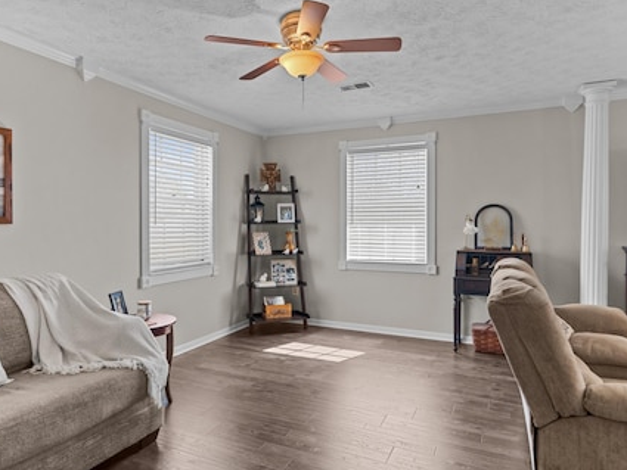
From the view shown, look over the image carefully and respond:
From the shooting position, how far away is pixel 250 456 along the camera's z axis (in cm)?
259

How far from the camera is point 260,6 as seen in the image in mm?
2613

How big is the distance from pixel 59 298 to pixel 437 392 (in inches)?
110

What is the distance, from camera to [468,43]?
3.27 m

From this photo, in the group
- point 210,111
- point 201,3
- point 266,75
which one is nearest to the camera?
point 201,3

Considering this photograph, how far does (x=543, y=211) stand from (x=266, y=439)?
12.0 ft

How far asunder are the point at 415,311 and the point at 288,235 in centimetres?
178

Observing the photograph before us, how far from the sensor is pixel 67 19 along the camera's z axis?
2.77 meters

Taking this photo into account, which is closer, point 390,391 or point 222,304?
point 390,391

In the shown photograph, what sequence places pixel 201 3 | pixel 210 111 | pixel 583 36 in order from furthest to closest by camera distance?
pixel 210 111 → pixel 583 36 → pixel 201 3

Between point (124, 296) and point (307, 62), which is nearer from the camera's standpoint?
point (307, 62)

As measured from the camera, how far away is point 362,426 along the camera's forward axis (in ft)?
9.84

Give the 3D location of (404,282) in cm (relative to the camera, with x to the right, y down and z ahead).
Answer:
(105, 55, 547)

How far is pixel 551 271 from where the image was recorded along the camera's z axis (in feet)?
16.0

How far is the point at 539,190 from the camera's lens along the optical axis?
4886 mm

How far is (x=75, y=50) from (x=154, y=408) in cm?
256

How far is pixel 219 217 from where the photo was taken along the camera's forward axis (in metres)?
5.23

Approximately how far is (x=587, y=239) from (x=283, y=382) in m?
2.99

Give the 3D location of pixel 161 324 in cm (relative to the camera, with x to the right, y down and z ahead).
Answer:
(-110, 65, 329)

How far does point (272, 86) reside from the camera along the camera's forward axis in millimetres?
4136

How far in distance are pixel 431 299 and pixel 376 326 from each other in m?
0.74

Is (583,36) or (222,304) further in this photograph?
(222,304)

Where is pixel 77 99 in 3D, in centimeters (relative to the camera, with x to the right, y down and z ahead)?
(-183, -105, 349)
